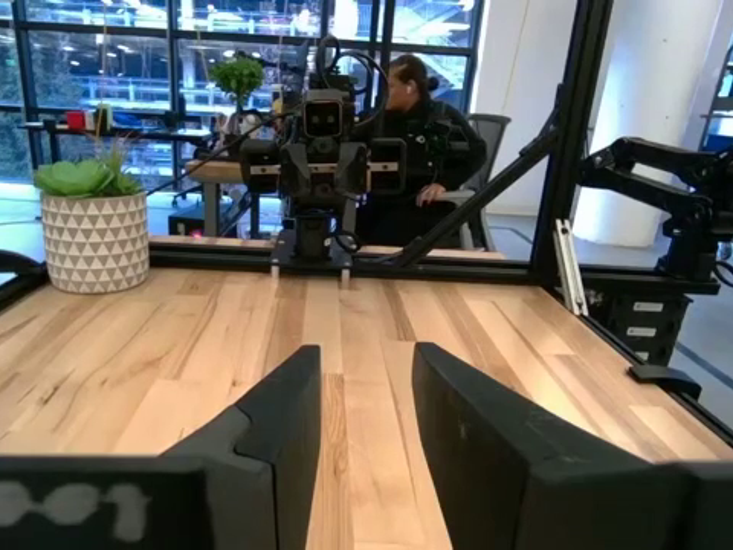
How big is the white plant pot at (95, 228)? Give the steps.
Physical size ≈ 12.2 cm
Edges: (94, 200), (96, 293)
Size in the image = sqrt((96 - 94)^2 + (293 - 200)^2) = 93 px
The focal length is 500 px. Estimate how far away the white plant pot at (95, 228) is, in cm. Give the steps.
Depth = focal length * physical size / size in the image = 500 * 12.2 / 93 = 65.6 cm
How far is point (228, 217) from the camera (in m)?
2.314
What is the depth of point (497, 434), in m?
0.067
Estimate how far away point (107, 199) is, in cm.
62.4
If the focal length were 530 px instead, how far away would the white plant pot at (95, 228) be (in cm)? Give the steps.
Depth = focal length * physical size / size in the image = 530 * 12.2 / 93 = 69.5 cm
